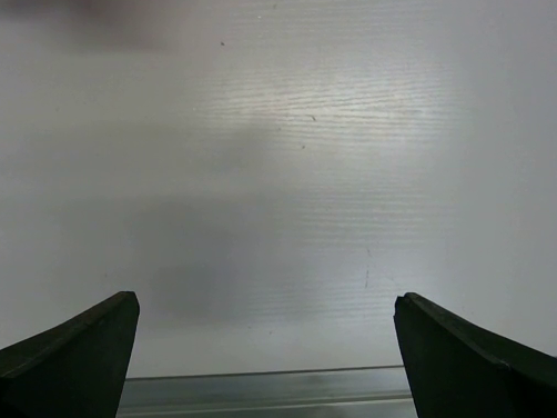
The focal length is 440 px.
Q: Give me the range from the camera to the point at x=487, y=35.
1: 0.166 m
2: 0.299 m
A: 2
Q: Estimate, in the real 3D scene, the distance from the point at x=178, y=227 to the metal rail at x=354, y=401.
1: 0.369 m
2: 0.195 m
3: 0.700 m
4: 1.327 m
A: 2
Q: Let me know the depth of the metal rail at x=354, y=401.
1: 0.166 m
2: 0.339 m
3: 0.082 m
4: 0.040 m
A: 2
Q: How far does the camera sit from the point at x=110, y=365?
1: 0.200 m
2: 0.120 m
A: 2
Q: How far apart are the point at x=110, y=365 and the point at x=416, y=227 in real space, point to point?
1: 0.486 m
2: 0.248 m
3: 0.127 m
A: 2
